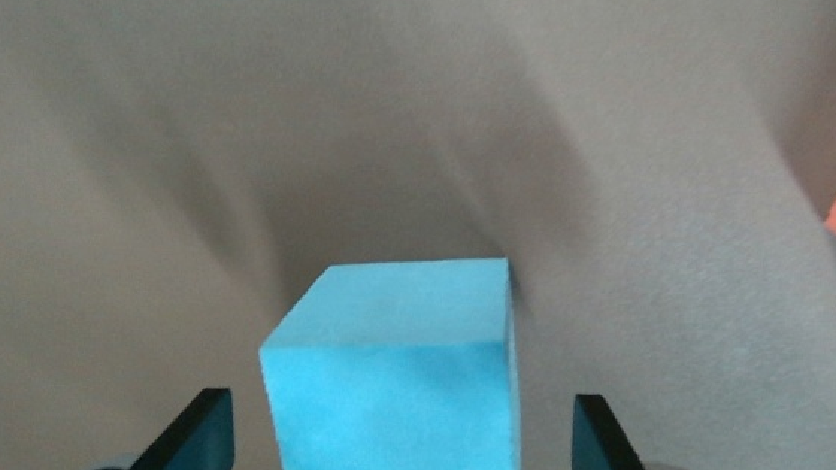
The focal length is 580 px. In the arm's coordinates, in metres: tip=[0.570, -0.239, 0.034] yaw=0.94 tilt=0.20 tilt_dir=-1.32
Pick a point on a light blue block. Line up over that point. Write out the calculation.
Light blue block: pixel (399, 431)
Where the gripper would land: (404, 423)
Offset right in the picture: about 0.003 m
Offset up in the picture: about 0.012 m
Picture right, in the arm's axes = (cos(yaw), sin(yaw)) = (cos(0.94), sin(0.94)) = (0.590, 0.808)
Picture up, in the arm's axes = (-sin(yaw), cos(yaw)) = (-0.808, 0.590)
Move = offset right * picture right + offset up * picture up = 0.003 * (0.590, 0.808) + 0.012 * (-0.808, 0.590) = (-0.008, 0.010) m
New position = tip + move = (0.570, -0.239) + (-0.008, 0.010) = (0.562, -0.229) m
Distance to move = sqrt((-0.008)^2 + 0.010^2) = 0.013 m
Lined up to begin with (within 0.02 m)? 0.013 < 0.02, so yes
